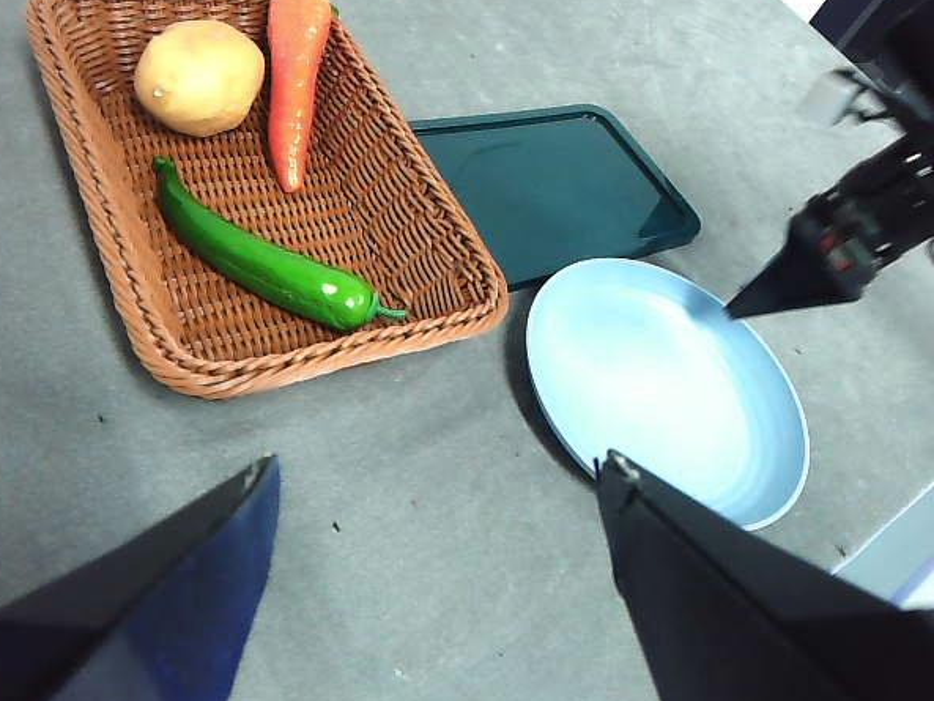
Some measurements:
Q: In the frame, which way do you look from the carrot to find the wicker basket at (375, 213): down or up?
A: Down.
Q: Which direction, right or left, takes the gripper farther from the carrot?
A: Right.
Q: Which 3D move takes the pepper at (329, 295) to the wicker basket at (375, 213), stated as camera left/right, up/down and forward/back distances? No need to be exact.
A: 0.02 m right, 0.06 m up and 0.08 m forward.
